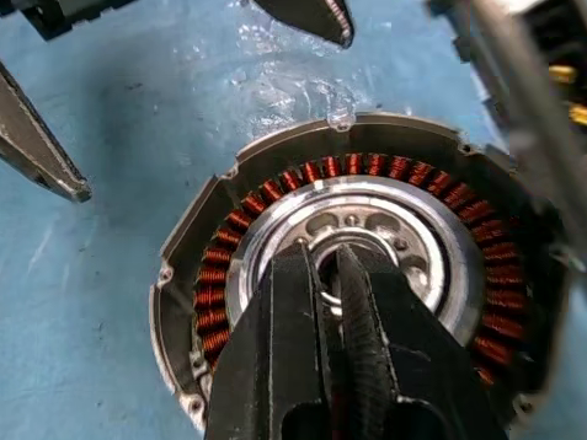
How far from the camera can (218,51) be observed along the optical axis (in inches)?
8.88

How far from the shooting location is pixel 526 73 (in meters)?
0.070

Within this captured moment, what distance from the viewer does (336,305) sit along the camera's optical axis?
102 mm

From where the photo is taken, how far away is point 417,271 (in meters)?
0.106

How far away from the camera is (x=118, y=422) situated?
0.137 meters

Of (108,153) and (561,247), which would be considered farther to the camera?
(108,153)

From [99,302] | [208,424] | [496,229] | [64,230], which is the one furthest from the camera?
[64,230]

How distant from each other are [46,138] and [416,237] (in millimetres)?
81

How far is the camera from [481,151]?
119mm

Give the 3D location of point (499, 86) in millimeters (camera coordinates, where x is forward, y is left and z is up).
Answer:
(76, -32, 21)

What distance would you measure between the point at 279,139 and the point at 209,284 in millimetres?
43

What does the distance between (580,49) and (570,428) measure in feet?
0.283

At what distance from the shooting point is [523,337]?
0.097 meters

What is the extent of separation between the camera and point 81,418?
0.141m

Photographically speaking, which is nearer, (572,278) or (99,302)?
(572,278)

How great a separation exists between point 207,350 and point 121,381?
0.175 ft

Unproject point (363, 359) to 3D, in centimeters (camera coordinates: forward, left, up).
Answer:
(7.3, -1.0, -2.1)

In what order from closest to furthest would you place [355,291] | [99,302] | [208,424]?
1. [208,424]
2. [355,291]
3. [99,302]

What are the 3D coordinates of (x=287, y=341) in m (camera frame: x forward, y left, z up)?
(0.067, 0.001, -0.017)

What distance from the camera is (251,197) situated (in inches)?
4.99
